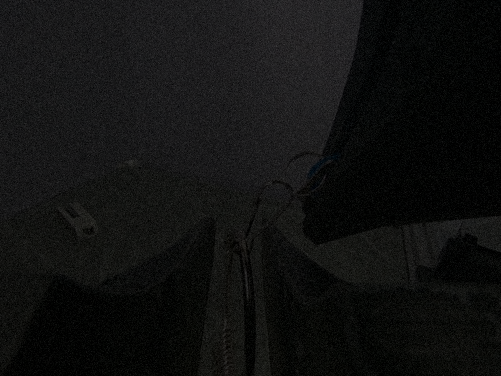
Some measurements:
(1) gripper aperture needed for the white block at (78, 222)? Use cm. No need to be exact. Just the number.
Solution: 4
